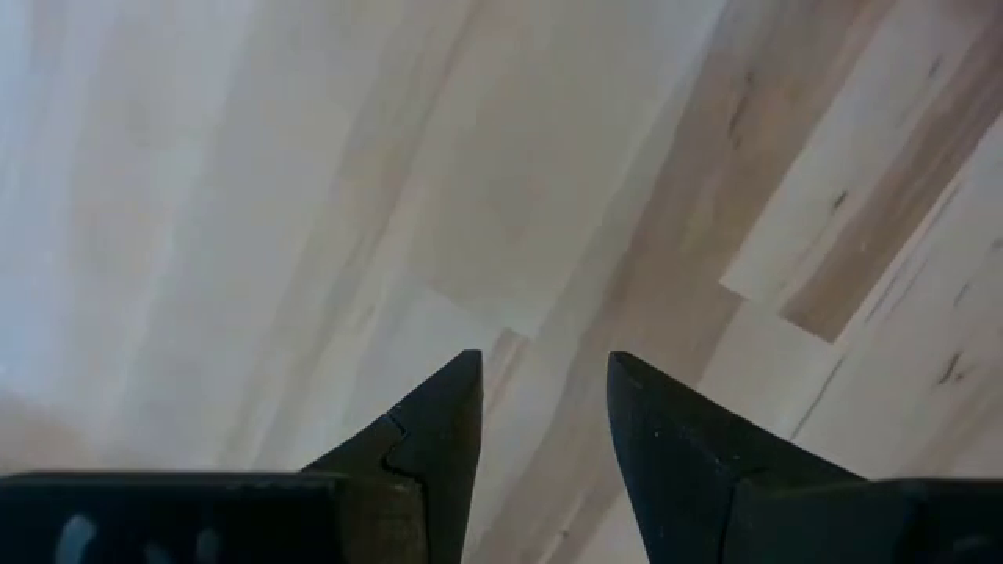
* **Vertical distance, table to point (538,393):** 0 centimeters.
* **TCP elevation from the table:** 7 centimeters.
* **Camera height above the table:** 17 centimeters.
